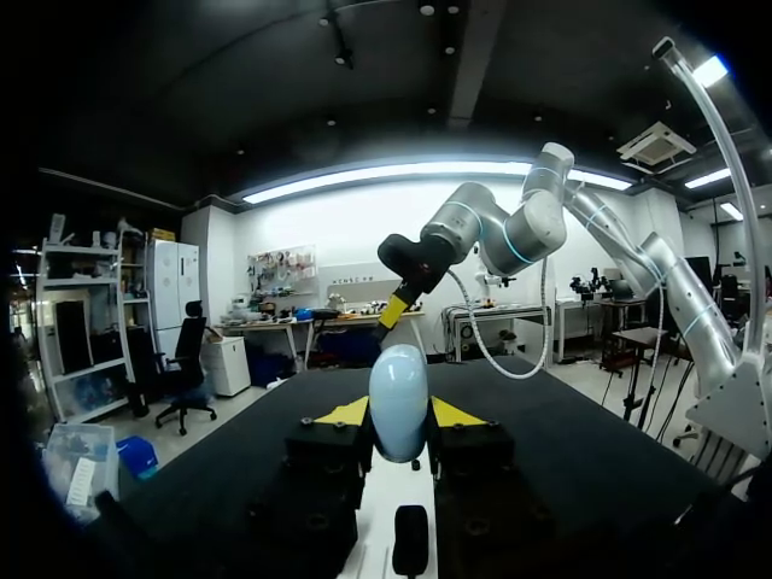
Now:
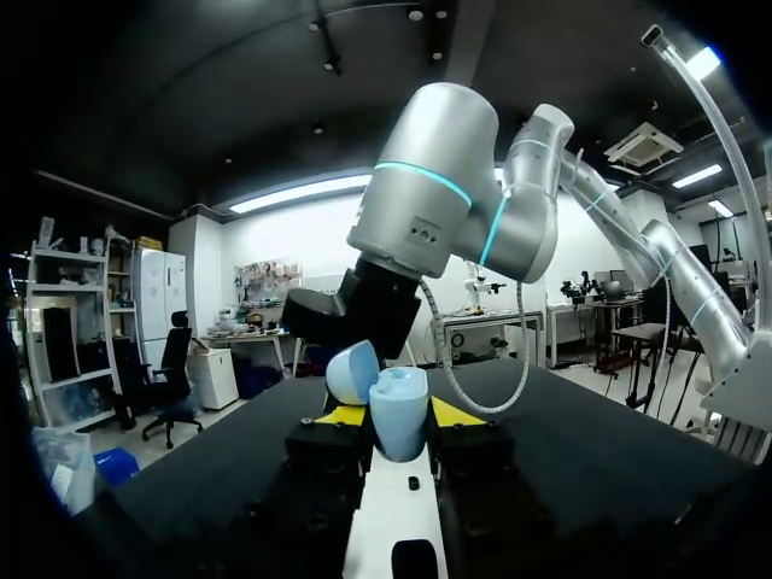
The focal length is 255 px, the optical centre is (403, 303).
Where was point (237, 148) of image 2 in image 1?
[249, 139]
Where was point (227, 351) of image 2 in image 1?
[240, 339]
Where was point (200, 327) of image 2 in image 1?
[213, 315]
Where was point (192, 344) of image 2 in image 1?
[206, 333]
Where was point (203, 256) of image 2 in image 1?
[216, 246]
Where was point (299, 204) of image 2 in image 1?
[313, 194]
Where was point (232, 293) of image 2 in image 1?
[245, 282]
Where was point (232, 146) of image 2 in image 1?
[244, 137]
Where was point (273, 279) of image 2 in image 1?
[286, 268]
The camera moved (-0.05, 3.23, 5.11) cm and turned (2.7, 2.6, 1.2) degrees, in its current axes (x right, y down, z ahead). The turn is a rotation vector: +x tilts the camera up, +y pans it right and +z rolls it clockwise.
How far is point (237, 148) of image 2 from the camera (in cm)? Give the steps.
In image 1: (249, 139)
Lens distortion: too large to triangulate
Estimated depth ≈ 245.8 cm
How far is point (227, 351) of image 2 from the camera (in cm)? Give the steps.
In image 1: (240, 339)
Lens distortion: too large to triangulate
Estimated depth ≈ 229.4 cm
